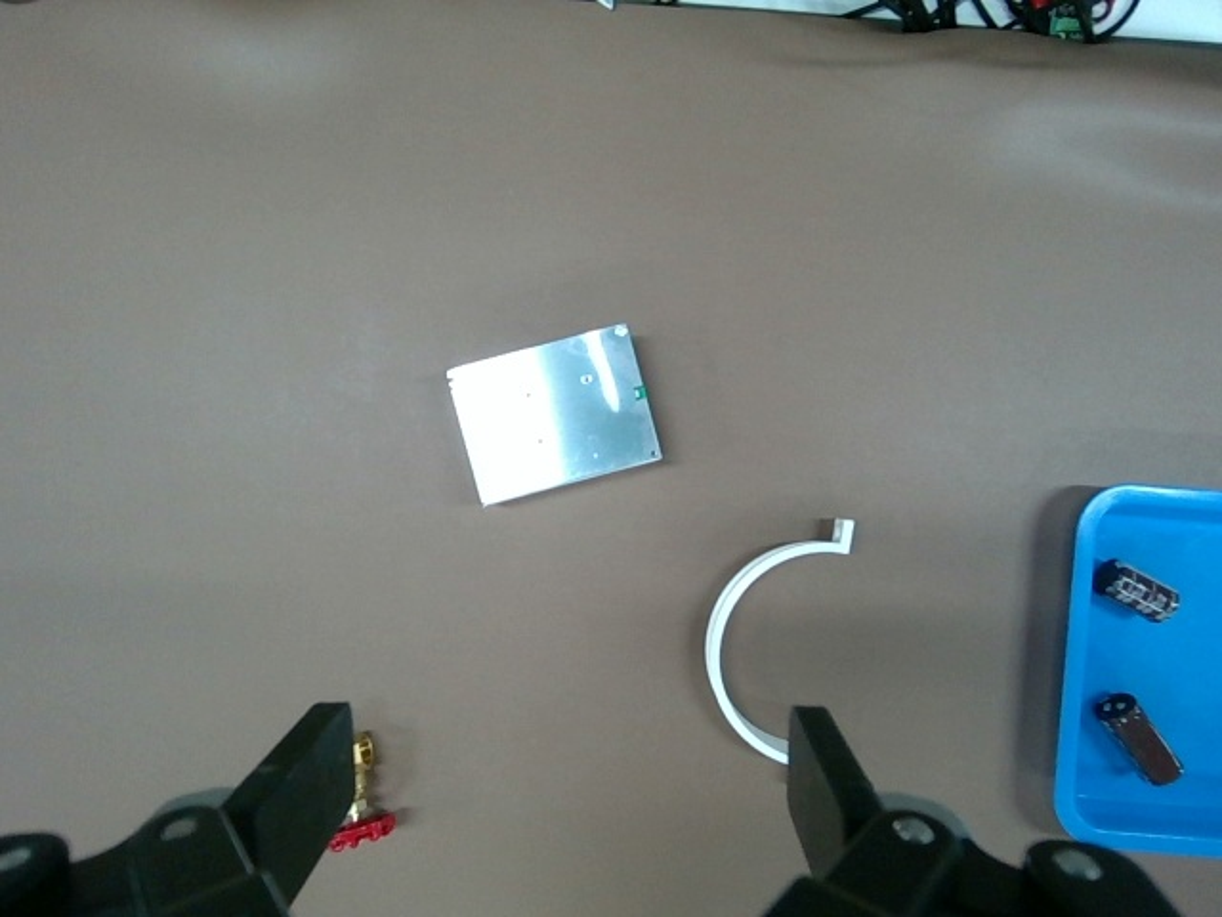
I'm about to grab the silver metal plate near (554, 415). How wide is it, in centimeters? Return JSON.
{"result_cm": 13.1}
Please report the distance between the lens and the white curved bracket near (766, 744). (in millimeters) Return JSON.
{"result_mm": 533}
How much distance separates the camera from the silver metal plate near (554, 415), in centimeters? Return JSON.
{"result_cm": 51.8}
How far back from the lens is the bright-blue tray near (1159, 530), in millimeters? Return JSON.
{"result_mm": 555}
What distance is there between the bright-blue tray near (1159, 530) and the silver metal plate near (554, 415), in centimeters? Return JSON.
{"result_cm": 46.3}
